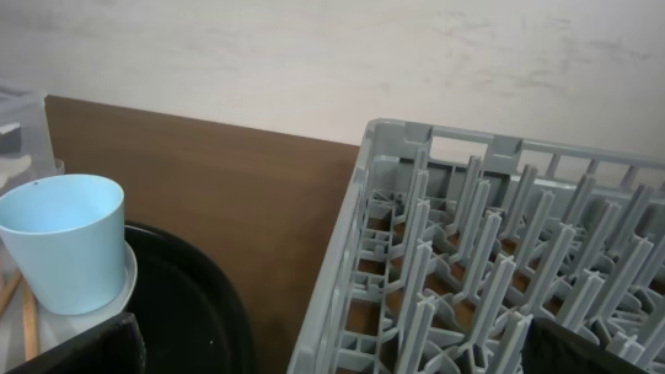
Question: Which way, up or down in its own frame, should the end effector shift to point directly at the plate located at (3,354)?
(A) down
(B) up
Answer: (A) down

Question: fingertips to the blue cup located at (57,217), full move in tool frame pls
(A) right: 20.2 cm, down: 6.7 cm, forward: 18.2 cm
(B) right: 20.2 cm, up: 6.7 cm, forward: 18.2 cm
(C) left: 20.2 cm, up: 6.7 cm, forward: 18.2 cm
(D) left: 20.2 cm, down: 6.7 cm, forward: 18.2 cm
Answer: (D) left: 20.2 cm, down: 6.7 cm, forward: 18.2 cm

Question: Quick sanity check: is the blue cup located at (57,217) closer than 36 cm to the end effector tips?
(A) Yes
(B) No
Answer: (A) Yes

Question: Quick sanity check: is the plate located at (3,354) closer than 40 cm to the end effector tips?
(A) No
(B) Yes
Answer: (B) Yes

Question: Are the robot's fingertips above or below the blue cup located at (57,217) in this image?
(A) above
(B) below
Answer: (B) below

